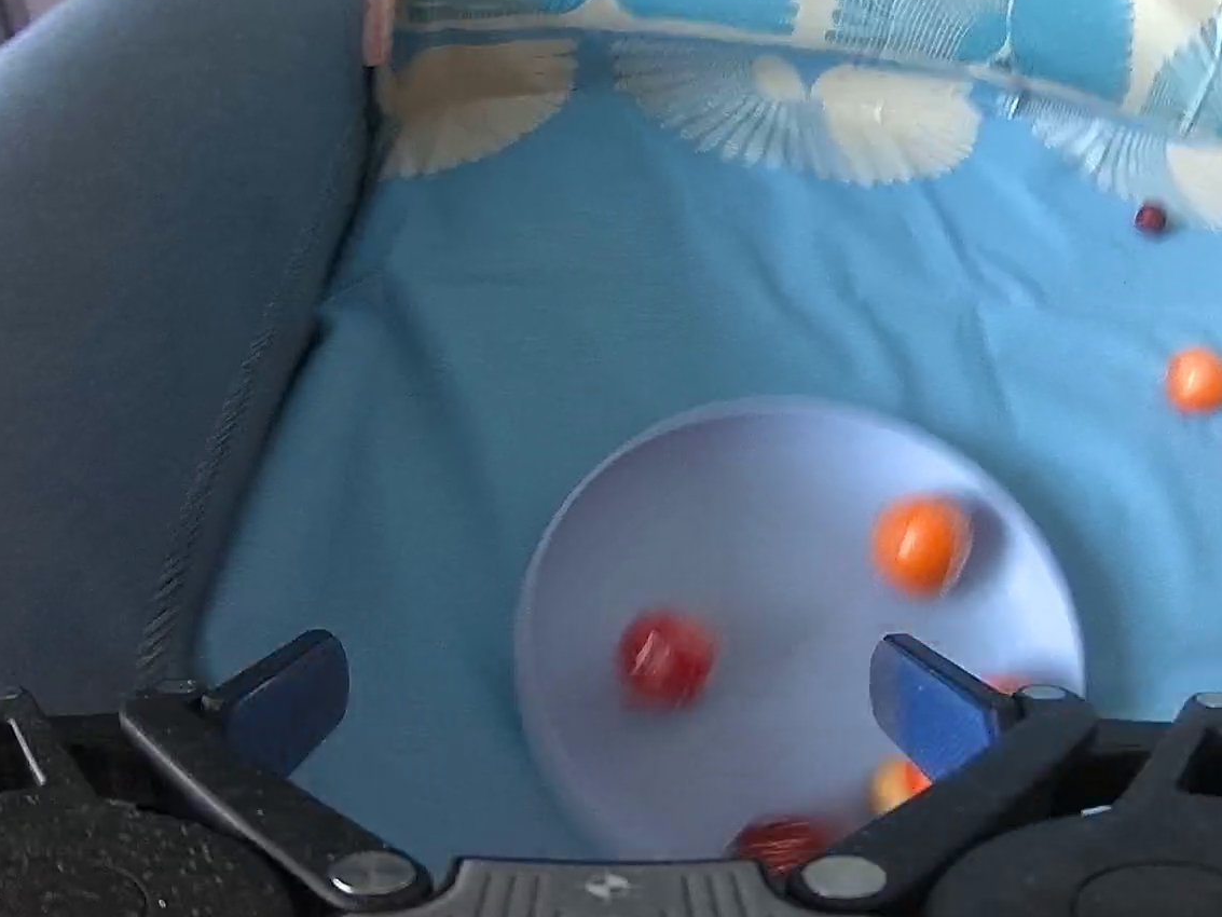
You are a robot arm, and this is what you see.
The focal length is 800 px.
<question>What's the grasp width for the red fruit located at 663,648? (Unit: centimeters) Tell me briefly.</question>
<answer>Width-wise, the red fruit located at 663,648 comes in at 3.1 centimeters.</answer>
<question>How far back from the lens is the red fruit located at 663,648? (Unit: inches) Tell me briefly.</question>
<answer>From the viewpoint of this photo, the red fruit located at 663,648 is 9.7 inches away.</answer>
